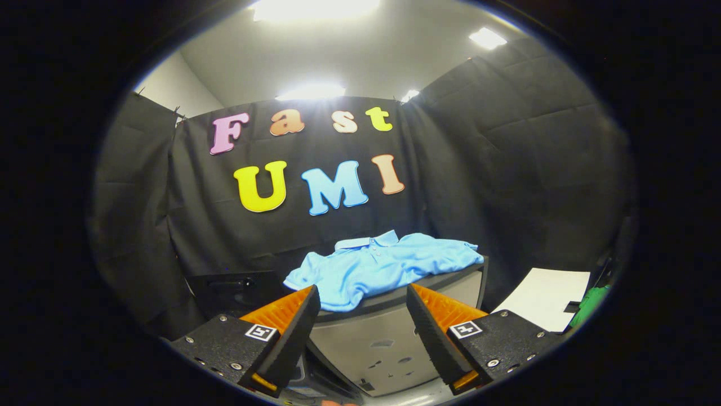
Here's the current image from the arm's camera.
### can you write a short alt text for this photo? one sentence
a fisheye view of a two-jawed gripper facing a piece of clothing, with colorful letters on a black curtain behind it.

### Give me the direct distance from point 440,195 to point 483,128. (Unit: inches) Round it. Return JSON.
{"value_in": 23}

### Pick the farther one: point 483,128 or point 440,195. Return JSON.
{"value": "point 440,195"}

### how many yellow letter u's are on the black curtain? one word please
one

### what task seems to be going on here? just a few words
handling or folding a shirt

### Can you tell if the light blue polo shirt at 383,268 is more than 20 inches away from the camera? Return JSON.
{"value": false}

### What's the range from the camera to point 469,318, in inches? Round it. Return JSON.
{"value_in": 3}

